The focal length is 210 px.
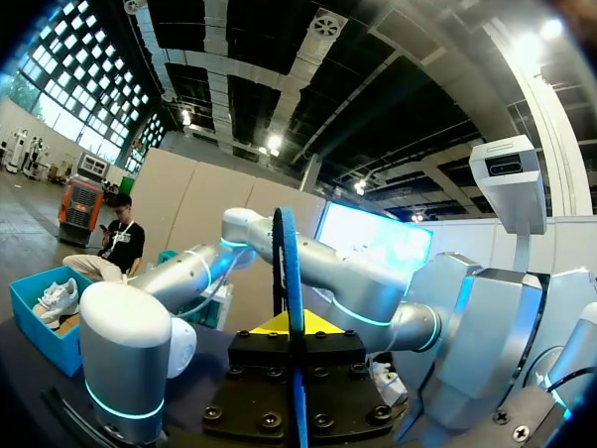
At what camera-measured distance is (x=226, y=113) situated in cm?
580.5

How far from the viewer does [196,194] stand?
2183 mm

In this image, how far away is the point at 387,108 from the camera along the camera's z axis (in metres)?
4.09

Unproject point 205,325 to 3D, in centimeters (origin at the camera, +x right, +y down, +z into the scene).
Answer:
(-84.0, 91.2, 160.1)

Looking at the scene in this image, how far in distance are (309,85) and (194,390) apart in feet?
18.06

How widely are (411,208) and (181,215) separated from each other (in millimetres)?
7587

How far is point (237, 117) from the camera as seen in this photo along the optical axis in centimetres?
609.8

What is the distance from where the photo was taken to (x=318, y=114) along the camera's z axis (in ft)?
16.95

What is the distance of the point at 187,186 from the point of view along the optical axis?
2.17m

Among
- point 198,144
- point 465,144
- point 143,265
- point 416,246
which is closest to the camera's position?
point 416,246

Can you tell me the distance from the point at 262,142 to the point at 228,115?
5.352ft

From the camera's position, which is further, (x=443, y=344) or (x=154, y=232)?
(x=154, y=232)

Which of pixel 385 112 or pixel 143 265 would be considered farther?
pixel 385 112

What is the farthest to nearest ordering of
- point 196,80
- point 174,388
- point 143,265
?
point 196,80 > point 143,265 > point 174,388

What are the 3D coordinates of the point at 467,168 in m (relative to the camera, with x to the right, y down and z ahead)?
(4.819, -1.652, 4.389)

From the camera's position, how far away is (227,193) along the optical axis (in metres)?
2.21

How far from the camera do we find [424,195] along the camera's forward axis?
654.8 centimetres

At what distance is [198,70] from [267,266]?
578.5cm

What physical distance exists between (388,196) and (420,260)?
6.23m

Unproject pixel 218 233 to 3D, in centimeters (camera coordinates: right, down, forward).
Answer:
(-87.2, 9.9, 217.6)

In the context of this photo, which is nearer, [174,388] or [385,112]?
[174,388]

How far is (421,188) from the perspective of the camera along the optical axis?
21.131 feet

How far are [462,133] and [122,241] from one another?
6.49m
